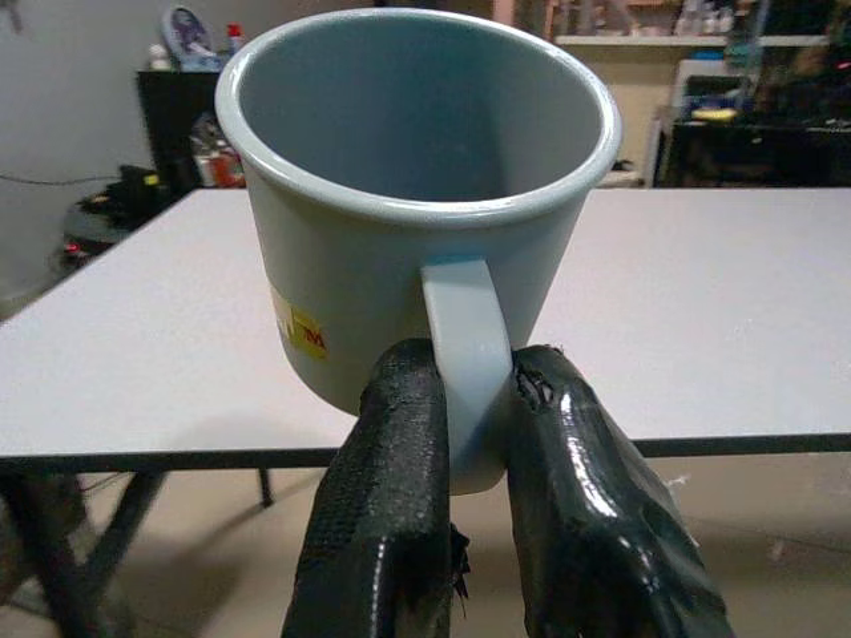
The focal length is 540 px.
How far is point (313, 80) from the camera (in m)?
0.128
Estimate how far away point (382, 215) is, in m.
0.084
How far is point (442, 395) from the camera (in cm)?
7.7
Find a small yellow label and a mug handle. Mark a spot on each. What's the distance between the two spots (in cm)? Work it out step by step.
Small yellow label: at (302, 331), depth ≈ 12.4 cm
Mug handle: at (471, 342), depth ≈ 8.3 cm
Difference in the image plane ≈ 3.5 cm
Depth difference = 12.4 − 8.3 = 4.1 cm
Straight-line distance = √(difference in the image plane² + depth difference²) = √(3.5² + 4.1²) = 5.4 cm
